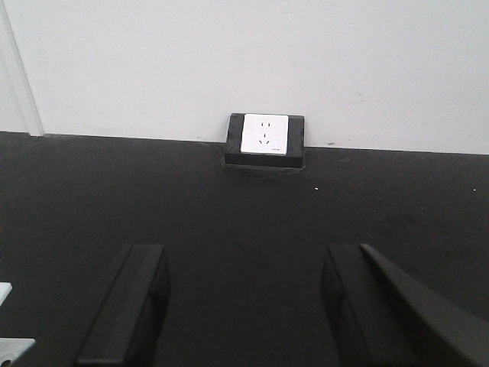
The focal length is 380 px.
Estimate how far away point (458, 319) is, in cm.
7.5
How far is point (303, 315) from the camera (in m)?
0.426
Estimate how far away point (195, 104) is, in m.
0.754
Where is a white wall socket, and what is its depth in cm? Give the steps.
Location: (265, 131)
Edges: (242, 132), (287, 135)
Apparent span = √((287 - 242)² + (135 - 132)²) = 45 px
Actual span ≈ 8.5 cm
Depth = focal length × actual span / apparent span = 380 × 8.5 / 45 = 71.8 cm
